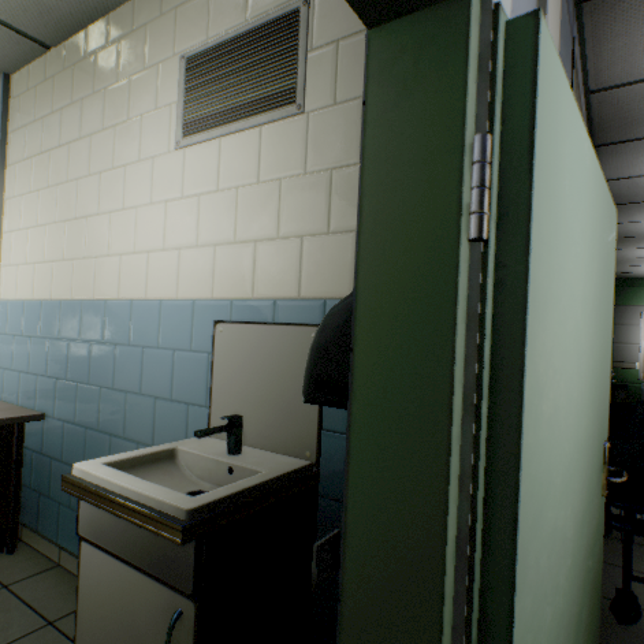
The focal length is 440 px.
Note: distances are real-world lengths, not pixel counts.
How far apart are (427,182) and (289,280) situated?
3.45 feet

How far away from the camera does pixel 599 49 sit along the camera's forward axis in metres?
2.70

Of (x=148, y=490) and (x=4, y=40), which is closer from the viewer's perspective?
(x=148, y=490)

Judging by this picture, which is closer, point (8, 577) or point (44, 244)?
point (8, 577)

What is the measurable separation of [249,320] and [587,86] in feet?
9.85

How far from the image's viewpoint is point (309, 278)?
1.73m

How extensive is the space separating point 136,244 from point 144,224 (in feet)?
0.38

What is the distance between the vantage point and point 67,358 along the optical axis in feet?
8.91

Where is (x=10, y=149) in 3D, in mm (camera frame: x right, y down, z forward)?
(-2319, -1278, 3309)

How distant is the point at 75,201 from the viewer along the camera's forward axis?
2.75 m

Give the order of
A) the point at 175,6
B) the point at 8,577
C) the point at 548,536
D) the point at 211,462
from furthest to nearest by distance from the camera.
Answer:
the point at 8,577
the point at 175,6
the point at 211,462
the point at 548,536

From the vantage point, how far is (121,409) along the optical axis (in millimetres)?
2383

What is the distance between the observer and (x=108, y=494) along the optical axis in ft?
4.28

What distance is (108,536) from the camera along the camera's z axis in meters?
1.39

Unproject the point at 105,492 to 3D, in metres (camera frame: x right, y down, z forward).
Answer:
(-0.65, 0.52, 1.31)

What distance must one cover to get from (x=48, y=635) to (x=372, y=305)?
7.71ft

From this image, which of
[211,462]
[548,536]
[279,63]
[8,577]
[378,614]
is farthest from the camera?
[8,577]

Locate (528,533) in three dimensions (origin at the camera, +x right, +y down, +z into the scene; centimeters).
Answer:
(39, 40, 81)

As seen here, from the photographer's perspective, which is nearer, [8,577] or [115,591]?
[115,591]

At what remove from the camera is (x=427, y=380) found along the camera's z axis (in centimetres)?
77

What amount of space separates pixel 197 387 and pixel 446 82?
1676mm

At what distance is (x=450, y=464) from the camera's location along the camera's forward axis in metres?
0.74

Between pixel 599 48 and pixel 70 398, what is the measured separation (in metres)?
3.87
